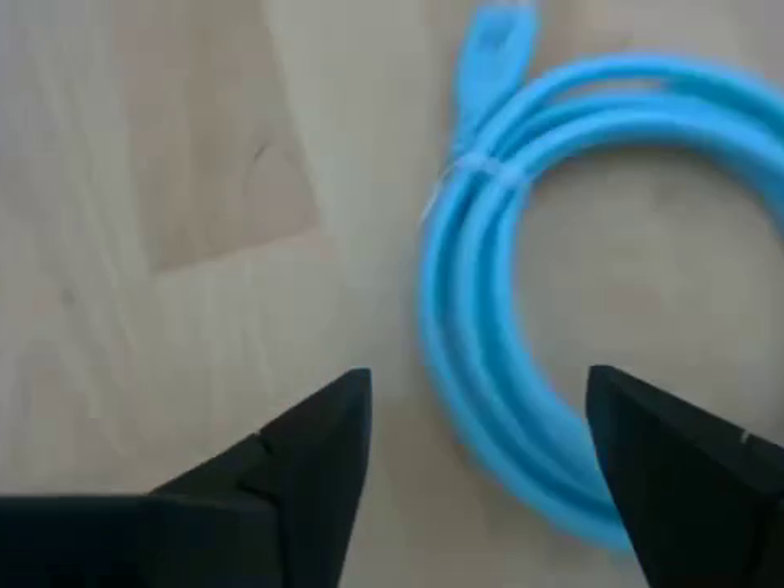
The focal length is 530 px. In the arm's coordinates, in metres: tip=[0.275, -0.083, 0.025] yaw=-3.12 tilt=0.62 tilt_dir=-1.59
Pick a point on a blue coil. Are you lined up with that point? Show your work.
Blue coil: pixel (670, 342)
Where the gripper would land if lowered vertically: (469, 393)
Gap right in the picture: about 0.056 m
Gap up in the picture: about 0.014 m
Picture right, in the arm's axes = (cos(yaw), sin(yaw)) = (cos(-3.12), sin(-3.12)) = (-1.000, -0.022)
Picture up, in the arm's axes = (-sin(yaw), cos(yaw)) = (0.022, -1.000)
Move = gap right * picture right + gap up * picture up = 0.056 * (-1.000, -0.022) + 0.014 * (0.022, -1.000) = (-0.056, -0.015) m
New position = tip + move = (0.275, -0.083) + (-0.056, -0.015) = (0.219, -0.098) m
Distance to move = sqrt((-0.056)^2 + (-0.015)^2) = 0.058 m
Lined up (within 0.02 m)? 0.058 >= 0.02, so no
